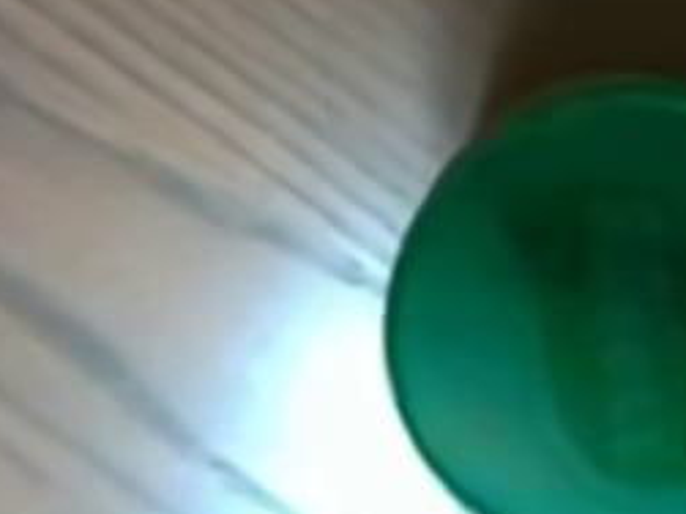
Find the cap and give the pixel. (632, 315)
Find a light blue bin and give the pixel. Light blue bin not found.
